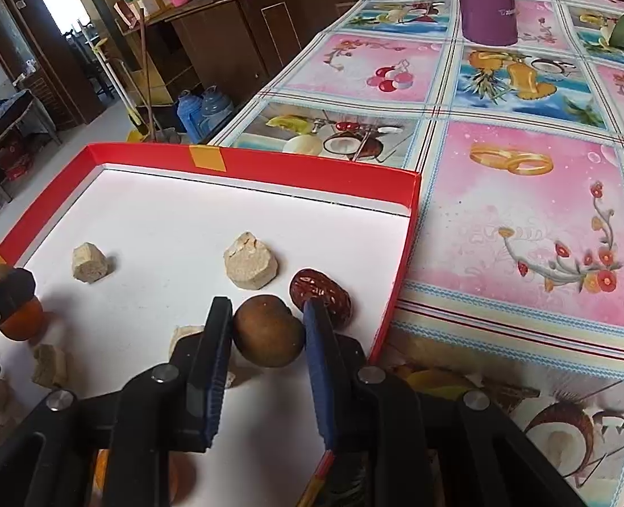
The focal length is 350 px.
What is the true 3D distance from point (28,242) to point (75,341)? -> About 11.7 centimeters
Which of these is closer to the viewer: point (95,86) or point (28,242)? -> Point (28,242)
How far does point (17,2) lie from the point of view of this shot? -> About 167.6 centimeters
